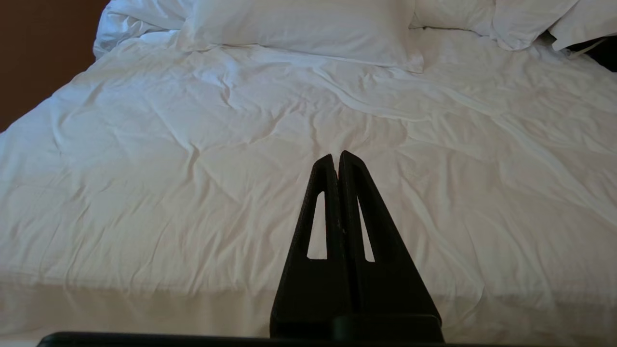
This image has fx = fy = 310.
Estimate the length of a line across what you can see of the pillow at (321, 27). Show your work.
Actual span ≈ 74.0 cm
Endpoints: (190, 15), (410, 36)
Apparent span = √((410 - 190)² + (36 - 15)²) = 221 px
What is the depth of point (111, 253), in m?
0.487
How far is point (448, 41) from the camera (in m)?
1.044
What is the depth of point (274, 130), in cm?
69.5
